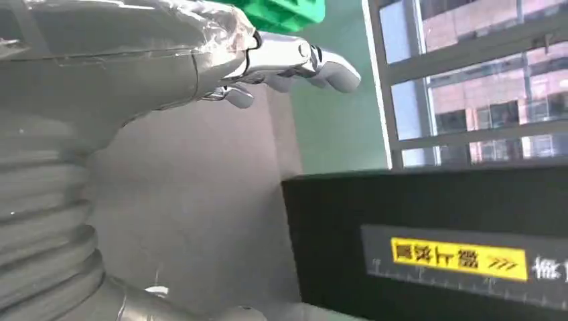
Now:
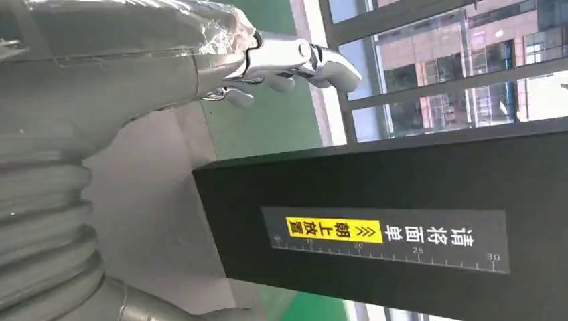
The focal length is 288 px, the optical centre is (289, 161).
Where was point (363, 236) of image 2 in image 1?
[498, 268]
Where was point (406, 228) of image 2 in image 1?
[565, 263]
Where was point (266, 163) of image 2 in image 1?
[376, 177]
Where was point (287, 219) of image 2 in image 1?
[393, 240]
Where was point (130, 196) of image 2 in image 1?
[227, 197]
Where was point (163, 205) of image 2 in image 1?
[254, 213]
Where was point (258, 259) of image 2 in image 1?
[347, 285]
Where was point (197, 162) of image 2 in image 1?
[286, 173]
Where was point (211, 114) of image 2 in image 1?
[298, 128]
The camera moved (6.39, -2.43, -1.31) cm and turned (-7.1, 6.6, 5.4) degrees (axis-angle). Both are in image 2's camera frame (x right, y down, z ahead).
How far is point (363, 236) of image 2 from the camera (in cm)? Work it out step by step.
In image 1: (498, 268)
Lens distortion: small
Without the rotation = (498, 268) rotated by (7.1, -6.6, -5.4) degrees = (452, 207)
Shift in x = 452 - 363 = 89 px
Pixels from centre = 452 - 289 = 163 px
Depth = (focal length × move right - pixels from centre × move ahead) / shift = (288 × 6.39 - 163 × (-1.31)) / 89 = (1840.32 - (-213.53)) / 89 = 2053.85 / 89 = 23.1 cm
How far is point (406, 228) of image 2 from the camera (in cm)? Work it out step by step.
In image 1: (565, 263)
Lens distortion: small
Without the rotation = (565, 263) rotated by (7.1, -6.6, -5.4) degrees = (507, 195)
Shift in x = 507 - 406 = 101 px
Pixels from centre = 507 - 289 = 218 px
Depth = (focal length × move right - pixels from centre × move ahead) / shift = (288 × 6.39 - 218 × (-1.31)) / 101 = (1840.32 - (-285.58)) / 101 = 2125.9 / 101 = 21.0 cm
